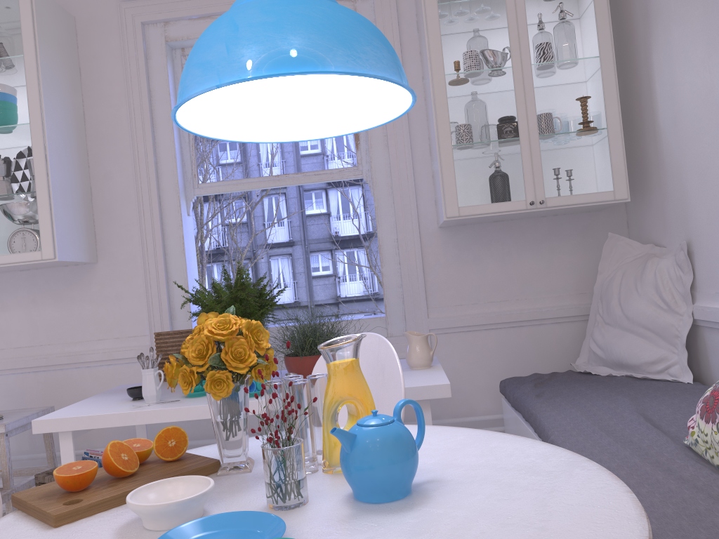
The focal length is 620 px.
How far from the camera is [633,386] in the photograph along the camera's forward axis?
2464mm

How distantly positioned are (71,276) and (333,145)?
5.10ft

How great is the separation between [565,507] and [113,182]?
2.95 m

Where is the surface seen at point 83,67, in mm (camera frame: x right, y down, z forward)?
(-1465, -1071, 3302)

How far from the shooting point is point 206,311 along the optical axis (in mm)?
2627

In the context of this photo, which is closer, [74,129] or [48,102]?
[48,102]

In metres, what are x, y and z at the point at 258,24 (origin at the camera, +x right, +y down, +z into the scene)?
(-0.20, -0.48, 1.23)

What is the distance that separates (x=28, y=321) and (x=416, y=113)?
2.32 m

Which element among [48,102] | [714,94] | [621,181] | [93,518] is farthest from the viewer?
[48,102]

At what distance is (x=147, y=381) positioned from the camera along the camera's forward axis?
2.37 m

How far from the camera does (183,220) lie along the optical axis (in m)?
3.32

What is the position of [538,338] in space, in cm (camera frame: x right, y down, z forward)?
(90, 35, 315)

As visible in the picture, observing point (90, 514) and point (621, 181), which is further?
point (621, 181)

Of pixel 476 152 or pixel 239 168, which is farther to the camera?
pixel 239 168

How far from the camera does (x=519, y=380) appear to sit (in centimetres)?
283

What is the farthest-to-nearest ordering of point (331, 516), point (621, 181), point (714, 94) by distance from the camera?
point (621, 181) > point (714, 94) > point (331, 516)

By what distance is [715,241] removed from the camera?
2301mm

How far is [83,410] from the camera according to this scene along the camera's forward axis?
2.36 metres

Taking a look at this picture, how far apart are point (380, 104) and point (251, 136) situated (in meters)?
0.36

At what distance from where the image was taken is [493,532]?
894 millimetres

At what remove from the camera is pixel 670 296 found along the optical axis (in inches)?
101

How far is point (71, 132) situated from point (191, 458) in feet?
7.74

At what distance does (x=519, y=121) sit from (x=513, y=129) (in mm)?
43
